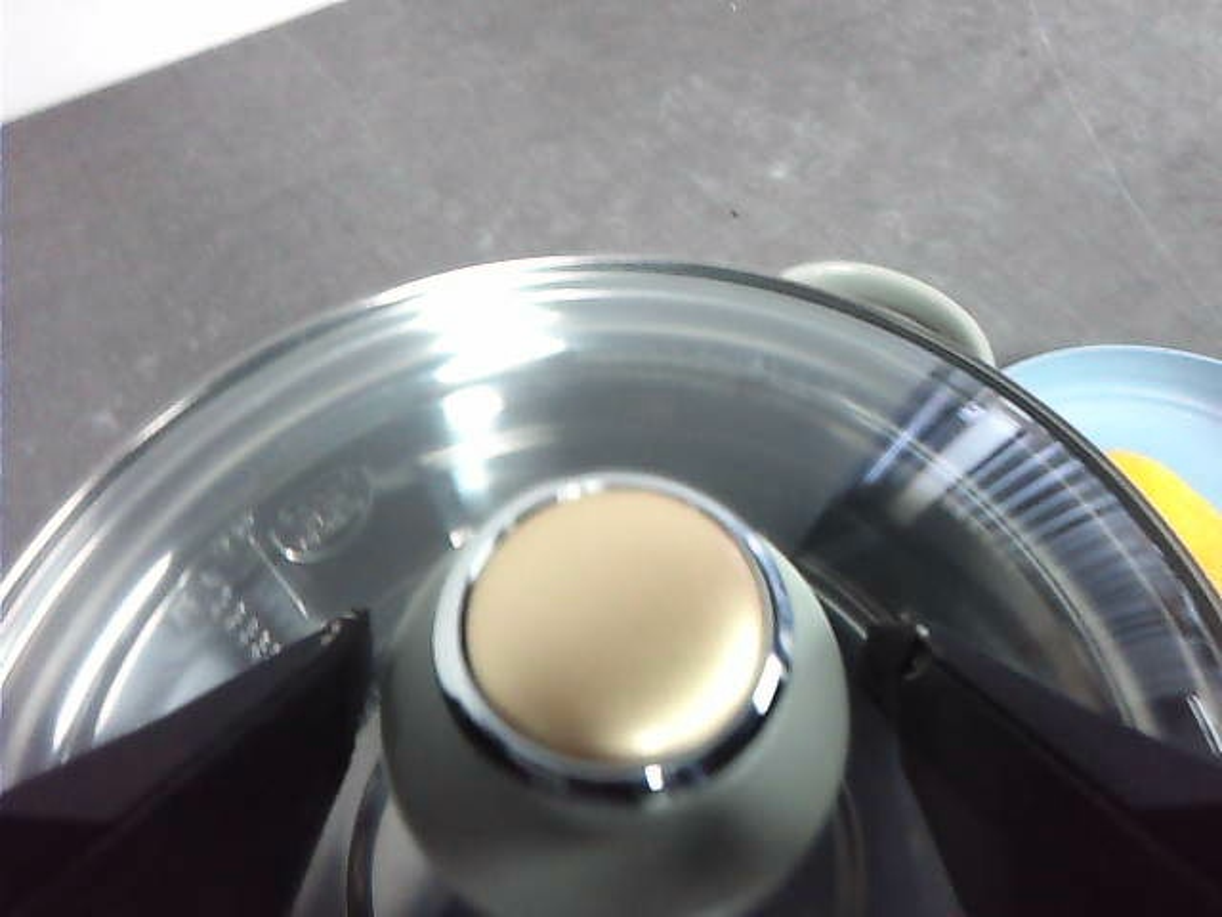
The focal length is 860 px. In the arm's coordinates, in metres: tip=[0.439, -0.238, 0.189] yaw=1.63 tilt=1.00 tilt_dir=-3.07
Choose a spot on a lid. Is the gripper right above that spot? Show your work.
Lid: at (298, 495)
Spot straight below the gripper: (624, 635)
Gap right in the image ≈ -0.076 m
Gap up in the image ≈ 0.057 m
Image right, in the arm's axes = (cos(yaw), sin(yaw)) = (cos(1.63), sin(1.63)) = (-0.059, 0.998)
Image up, in the arm's axes = (-sin(yaw), cos(yaw)) = (-0.998, -0.059)
Move = gap right × image right + gap up × image up = -0.076 × (-0.059, 0.998) + 0.057 × (-0.998, -0.059) = (-0.052, -0.079) m
Goal = tip + move = (0.439, -0.238) + (-0.052, -0.079) = (0.387, -0.317) m
Distance to move = √((-0.052)² + (-0.079)²) = 0.095 m
Lined up (within 0.02 m)? 0.095 ≥ 0.02, so no
